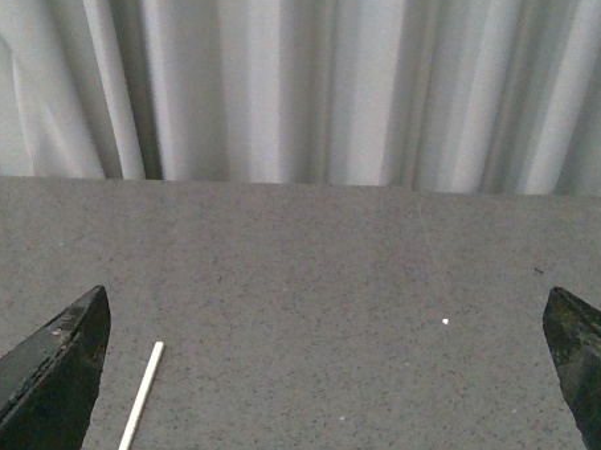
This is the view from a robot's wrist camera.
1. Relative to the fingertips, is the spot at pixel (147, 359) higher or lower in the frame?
Lower.
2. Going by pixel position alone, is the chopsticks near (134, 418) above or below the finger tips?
Below.
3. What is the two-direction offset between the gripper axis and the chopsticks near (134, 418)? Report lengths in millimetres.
111 mm left / 276 mm down.
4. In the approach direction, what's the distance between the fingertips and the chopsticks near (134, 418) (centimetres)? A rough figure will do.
Approximately 17 cm.
